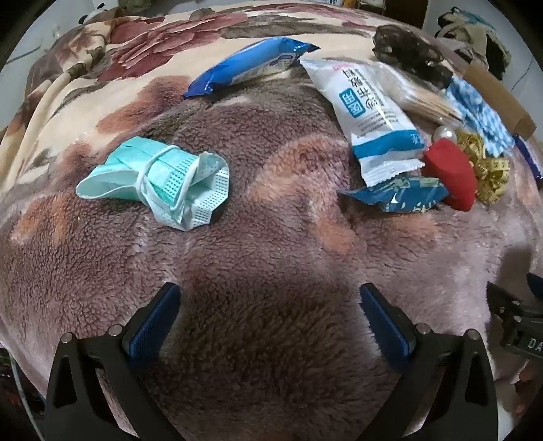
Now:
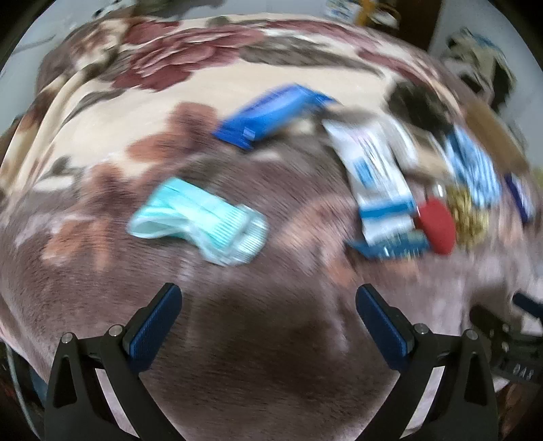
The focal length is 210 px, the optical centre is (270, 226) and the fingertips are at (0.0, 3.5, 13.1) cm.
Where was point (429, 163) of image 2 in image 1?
[431, 100]
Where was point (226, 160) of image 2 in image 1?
[191, 112]
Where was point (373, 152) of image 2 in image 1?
[363, 83]
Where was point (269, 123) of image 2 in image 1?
[240, 69]
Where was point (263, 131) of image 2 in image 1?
[232, 77]
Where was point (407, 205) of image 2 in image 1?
[413, 141]
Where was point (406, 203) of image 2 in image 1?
[412, 138]
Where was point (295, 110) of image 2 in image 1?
[270, 57]
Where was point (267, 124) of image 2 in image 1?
[238, 70]
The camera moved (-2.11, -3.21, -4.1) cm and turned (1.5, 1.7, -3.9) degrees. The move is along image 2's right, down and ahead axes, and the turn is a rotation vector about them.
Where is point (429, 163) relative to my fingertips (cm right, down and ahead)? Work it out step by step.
Match in image 1: (431, 100)
Lens distortion: too large to triangulate
Estimated depth ≈ 17.2 cm
Right of the camera ≈ 17.2 cm
Down from the camera ≈ -6.9 cm
Offset = (right, down, depth) - fingertips = (17.2, -6.9, 17.2) - (0.0, 3.5, 13.1) = (17.2, -10.4, 4.1) cm
Between the fingers? no
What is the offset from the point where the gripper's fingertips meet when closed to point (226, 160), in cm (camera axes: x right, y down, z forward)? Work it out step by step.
Match in image 1: (191, 112)
Lens distortion: too large to triangulate
Estimated depth ≈ 18.1 cm
Right of the camera ≈ -4.0 cm
Down from the camera ≈ -6.0 cm
Offset = (right, down, depth) - fingertips = (-4.0, -6.0, 18.1) - (0.0, 3.5, 13.1) = (-4.0, -9.5, 5.0) cm
Between the fingers? no
